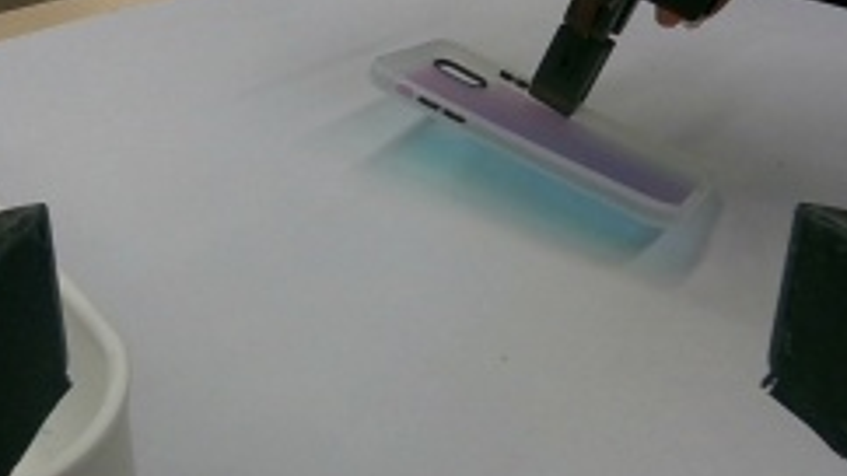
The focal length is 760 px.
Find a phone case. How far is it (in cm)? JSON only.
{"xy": [435, 75], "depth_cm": 35.5}
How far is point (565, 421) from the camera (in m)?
0.234
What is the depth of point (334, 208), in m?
0.323
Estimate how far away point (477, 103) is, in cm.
34.1
